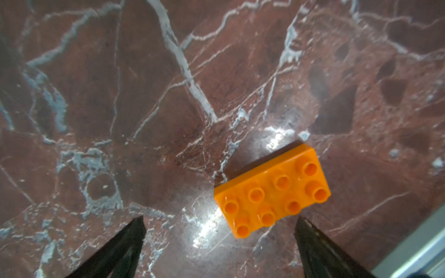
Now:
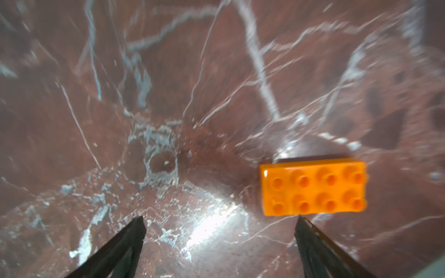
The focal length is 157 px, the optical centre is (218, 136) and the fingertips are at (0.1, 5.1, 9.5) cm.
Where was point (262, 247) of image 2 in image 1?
[227, 256]
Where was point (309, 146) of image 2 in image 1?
[256, 144]
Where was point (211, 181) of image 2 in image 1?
[158, 198]
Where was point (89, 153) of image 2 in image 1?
[18, 190]
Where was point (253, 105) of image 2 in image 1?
[185, 108]
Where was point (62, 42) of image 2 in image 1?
out of view
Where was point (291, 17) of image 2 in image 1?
[207, 0]
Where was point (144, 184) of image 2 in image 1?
[88, 213]
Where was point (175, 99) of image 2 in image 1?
[97, 116]
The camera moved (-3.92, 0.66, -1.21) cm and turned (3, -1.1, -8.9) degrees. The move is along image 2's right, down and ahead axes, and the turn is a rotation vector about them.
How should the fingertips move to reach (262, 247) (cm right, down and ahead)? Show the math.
Match in image 1: (227, 256)
Lens distortion: small
Without the rotation = (227, 256) rotated by (-3, 1.1, 8.9) degrees = (210, 270)
Parallax in x = 210 - 262 = -52 px
Pixels from centre = 210 - 218 = -8 px
Depth = (focal length × move right - pixels from centre × move ahead) / parallax = (157 × (-3.92) - (-8) × (-1.21)) / (-52) = (-615.44 - 9.68) / (-52) = -625.12 / (-52) = 12.0 cm
Right of the camera ≈ 3.4 cm
Down from the camera ≈ 8.0 cm
From the fingertips = (right, down, depth) - fingertips = (3.4, 8.0, 12.0) - (0.1, 5.1, 9.5) = (3.3, 2.9, 2.5) cm
Between the fingers? no
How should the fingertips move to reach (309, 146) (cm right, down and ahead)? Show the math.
Match in image 1: (256, 144)
Lens distortion: small
Without the rotation = (256, 144) rotated by (-3, 1.1, 8.9) degrees = (257, 158)
Parallax in x = 257 - 309 = -52 px
Pixels from centre = 257 - 218 = 39 px
Depth = (focal length × move right - pixels from centre × move ahead) / parallax = (157 × (-3.92) - 39 × (-1.21)) / (-52) = (-615.44 - (-47.19)) / (-52) = -568.25 / (-52) = 10.9 cm
Right of the camera = (x - centre x) × depth / focal length = (309 - 218) × 10.9 / 157 = 6.3 cm
Down from the camera = (y - centre y) × depth / focal length = (146 - 136) × 10.9 / 157 = 0.7 cm
From the fingertips = (right, down, depth) - fingertips = (6.3, 0.7, 10.9) - (0.1, 5.1, 9.5) = (6.2, -4.4, 1.4) cm
Between the fingers? no
